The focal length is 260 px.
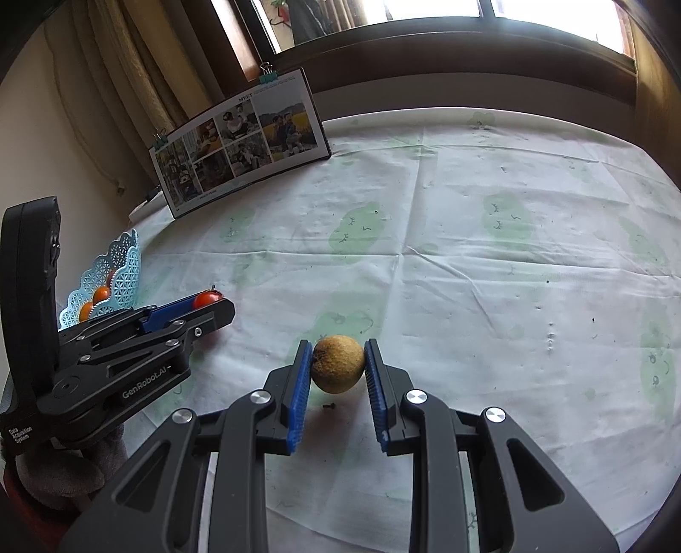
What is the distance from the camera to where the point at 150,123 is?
593 millimetres

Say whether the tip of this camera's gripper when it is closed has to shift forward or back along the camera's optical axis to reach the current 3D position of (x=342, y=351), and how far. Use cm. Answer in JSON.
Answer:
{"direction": "back", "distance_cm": 1.9}

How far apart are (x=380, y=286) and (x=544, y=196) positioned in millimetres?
176

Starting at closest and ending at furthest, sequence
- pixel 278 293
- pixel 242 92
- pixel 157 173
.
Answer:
pixel 278 293, pixel 242 92, pixel 157 173

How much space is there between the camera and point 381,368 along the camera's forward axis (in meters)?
0.093

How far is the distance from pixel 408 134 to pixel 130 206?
38.36 inches

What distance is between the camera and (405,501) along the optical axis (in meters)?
0.082

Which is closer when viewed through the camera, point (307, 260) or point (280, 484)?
point (280, 484)

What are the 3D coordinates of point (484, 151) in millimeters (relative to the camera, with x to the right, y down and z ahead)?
(168, -149, 240)

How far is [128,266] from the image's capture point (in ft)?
0.718

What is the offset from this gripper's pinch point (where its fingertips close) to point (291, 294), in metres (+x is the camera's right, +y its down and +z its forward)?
(-0.035, -0.027, 0.056)

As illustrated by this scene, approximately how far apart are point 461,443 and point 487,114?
406 millimetres

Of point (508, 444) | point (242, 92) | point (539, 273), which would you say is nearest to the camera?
point (508, 444)

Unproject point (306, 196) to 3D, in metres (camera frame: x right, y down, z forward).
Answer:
(-0.035, -0.091, 0.272)

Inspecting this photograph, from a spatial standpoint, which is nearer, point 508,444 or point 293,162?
point 508,444

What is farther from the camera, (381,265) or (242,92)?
(242,92)

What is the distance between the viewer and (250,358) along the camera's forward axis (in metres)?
0.158

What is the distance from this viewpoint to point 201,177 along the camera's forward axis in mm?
351

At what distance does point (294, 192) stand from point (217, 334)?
0.183 m

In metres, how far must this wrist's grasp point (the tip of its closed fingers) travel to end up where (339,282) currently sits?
0.060

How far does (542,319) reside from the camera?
4.47 inches

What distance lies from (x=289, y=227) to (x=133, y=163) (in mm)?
943

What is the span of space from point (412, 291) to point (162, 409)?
0.652 feet

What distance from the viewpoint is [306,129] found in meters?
0.315

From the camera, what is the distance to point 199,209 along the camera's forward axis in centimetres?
37.4

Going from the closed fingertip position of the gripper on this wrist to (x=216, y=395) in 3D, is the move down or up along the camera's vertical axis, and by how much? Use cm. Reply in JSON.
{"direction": "down", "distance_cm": 3.8}

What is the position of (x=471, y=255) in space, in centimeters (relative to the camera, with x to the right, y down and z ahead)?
(8.9, -1.7, 15.8)
